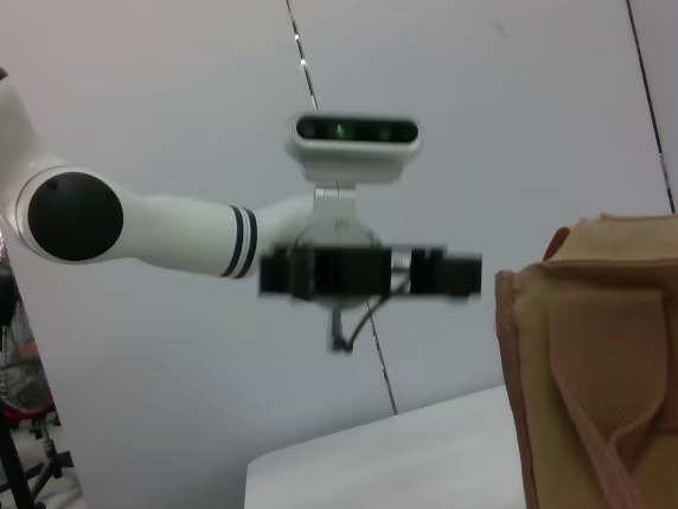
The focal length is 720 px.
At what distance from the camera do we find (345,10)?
2.735 feet

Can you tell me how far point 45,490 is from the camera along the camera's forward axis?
314.2cm

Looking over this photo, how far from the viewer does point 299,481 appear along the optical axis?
29.01 inches

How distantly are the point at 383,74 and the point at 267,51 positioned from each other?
13.6cm

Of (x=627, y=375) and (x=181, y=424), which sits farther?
(x=181, y=424)

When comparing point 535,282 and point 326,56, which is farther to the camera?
point 326,56

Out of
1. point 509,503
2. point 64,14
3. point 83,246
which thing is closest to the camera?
point 83,246

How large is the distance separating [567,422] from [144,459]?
0.64m

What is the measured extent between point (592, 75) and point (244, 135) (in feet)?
1.37

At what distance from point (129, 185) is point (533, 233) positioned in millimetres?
480

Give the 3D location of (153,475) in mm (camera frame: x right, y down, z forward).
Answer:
(-220, 262, 854)

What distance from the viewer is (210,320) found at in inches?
33.31

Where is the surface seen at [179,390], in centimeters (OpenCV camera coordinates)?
(-18.9, 16.2, 84.9)

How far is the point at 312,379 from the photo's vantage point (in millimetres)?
862

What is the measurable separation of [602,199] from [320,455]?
1.484ft

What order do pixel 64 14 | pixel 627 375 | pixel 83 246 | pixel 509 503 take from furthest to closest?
pixel 64 14, pixel 509 503, pixel 83 246, pixel 627 375

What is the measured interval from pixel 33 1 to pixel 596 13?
641 mm

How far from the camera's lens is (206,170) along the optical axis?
833mm

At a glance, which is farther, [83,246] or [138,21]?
[138,21]

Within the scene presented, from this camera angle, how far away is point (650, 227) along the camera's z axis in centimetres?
32.3

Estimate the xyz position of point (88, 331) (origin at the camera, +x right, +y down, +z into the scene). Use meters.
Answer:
(-0.291, 0.090, 0.836)

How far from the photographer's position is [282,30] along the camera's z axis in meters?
0.83

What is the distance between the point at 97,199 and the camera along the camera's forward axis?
0.48m
